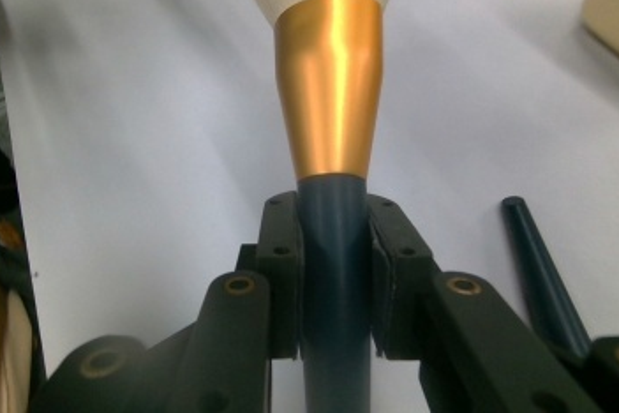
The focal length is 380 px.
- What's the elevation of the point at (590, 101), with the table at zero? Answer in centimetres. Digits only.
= 0.0
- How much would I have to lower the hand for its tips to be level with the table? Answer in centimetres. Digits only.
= 6.1
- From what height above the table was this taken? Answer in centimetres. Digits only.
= 16.4
